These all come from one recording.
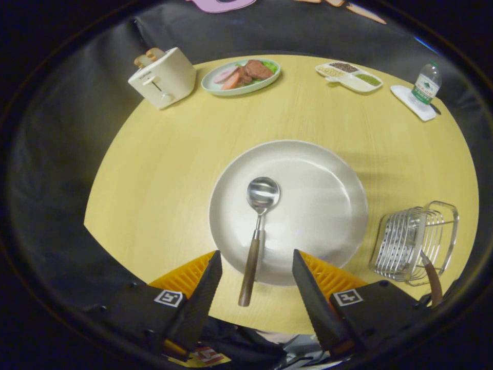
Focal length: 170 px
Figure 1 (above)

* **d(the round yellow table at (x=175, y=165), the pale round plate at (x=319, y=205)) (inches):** 10.4
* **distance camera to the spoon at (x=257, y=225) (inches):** 8.2
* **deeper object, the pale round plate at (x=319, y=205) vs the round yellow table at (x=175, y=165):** round yellow table
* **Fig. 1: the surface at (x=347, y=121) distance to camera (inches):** 9.7
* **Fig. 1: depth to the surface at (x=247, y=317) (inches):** 7.0
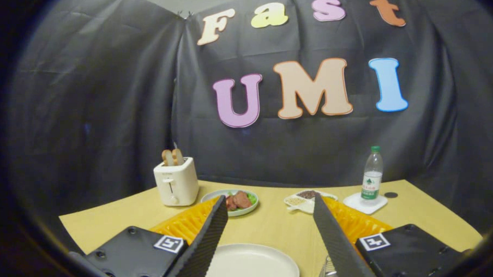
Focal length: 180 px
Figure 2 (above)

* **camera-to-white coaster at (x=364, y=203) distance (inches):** 18.0
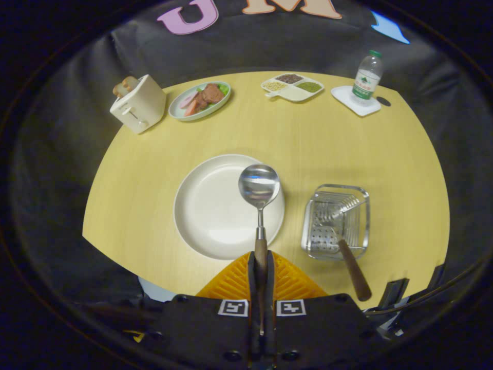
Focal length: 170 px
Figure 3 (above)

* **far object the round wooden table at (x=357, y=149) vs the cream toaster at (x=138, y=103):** cream toaster
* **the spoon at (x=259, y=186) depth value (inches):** 6.5
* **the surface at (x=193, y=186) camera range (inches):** 12.8
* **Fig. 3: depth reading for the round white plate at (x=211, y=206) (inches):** 12.2
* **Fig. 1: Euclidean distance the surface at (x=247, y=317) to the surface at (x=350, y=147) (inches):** 13.8
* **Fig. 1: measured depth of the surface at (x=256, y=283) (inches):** 7.8
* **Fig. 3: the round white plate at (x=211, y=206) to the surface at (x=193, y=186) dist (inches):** 2.4
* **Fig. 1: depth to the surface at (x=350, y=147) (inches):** 9.0
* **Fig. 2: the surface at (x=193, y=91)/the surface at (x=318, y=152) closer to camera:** surface at (x=318, y=152)
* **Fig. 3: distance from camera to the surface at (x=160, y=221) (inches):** 12.9
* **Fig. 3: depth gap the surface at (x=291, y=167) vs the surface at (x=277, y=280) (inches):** 8.8
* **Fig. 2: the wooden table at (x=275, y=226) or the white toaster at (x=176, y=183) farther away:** white toaster
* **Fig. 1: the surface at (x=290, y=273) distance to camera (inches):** 7.0
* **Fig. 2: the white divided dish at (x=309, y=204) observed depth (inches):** 21.6
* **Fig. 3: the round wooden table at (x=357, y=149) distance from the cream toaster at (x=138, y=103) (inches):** 24.1
